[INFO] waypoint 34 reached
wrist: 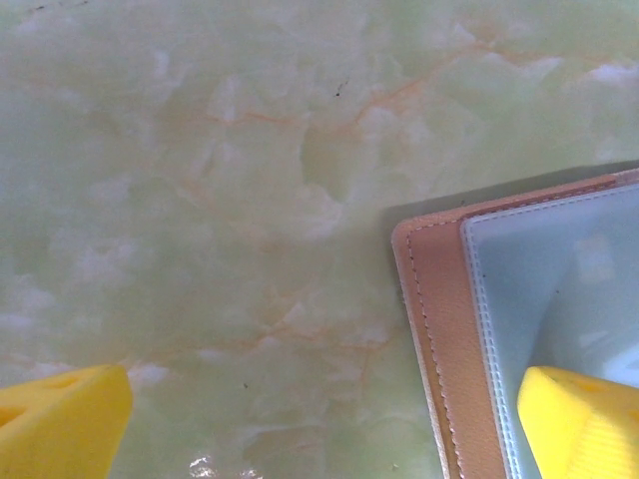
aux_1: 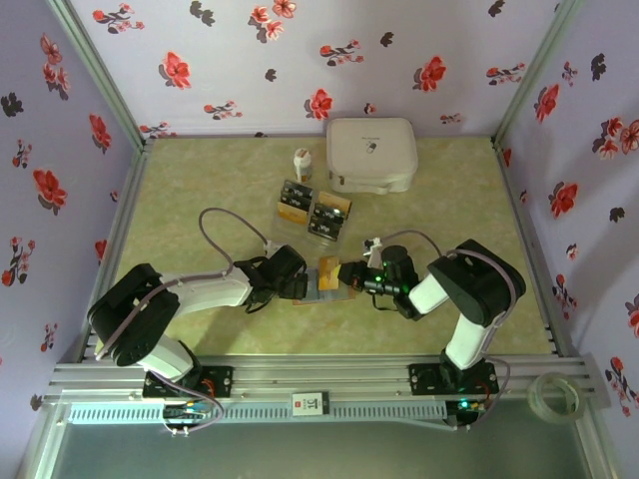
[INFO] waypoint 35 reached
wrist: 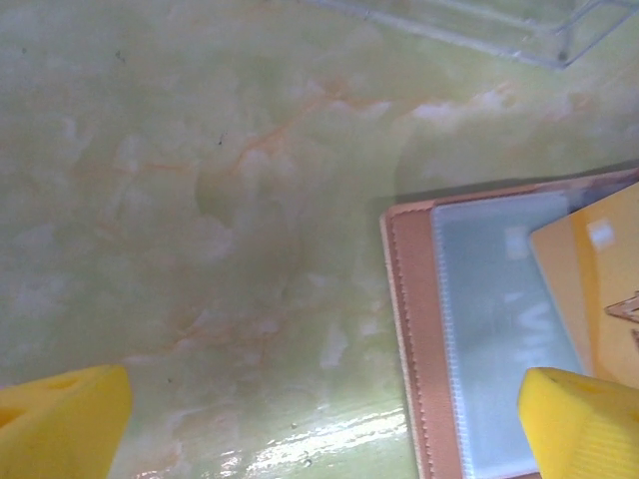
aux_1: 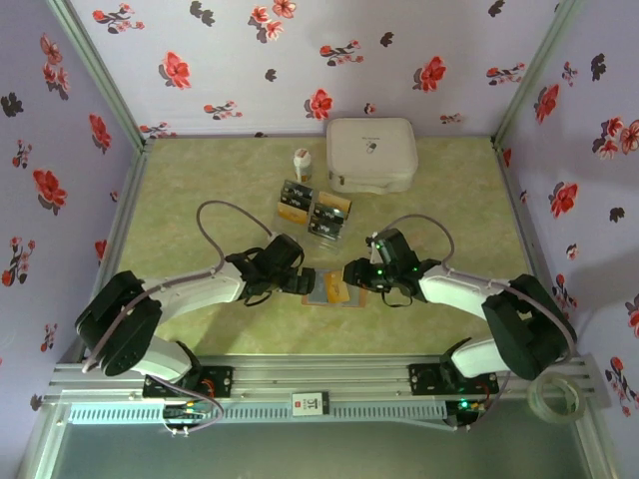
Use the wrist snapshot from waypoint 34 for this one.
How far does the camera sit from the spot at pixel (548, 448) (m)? Looks like 0.084 meters.
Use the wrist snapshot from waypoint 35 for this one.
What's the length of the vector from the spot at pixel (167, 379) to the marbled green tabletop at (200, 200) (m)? approx 0.060 meters
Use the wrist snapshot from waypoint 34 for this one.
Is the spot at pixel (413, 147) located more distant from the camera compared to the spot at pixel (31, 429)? yes
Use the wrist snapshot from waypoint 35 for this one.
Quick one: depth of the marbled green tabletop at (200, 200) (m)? I'd say 0.131 meters.
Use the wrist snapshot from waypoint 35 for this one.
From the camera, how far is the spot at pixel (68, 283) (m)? Around 0.124 meters.
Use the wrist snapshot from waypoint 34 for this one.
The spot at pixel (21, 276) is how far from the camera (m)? 0.101 meters from the camera.
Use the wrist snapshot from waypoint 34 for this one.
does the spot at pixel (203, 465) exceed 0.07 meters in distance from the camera yes
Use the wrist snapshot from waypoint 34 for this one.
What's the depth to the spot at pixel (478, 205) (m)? 0.104 meters from the camera.
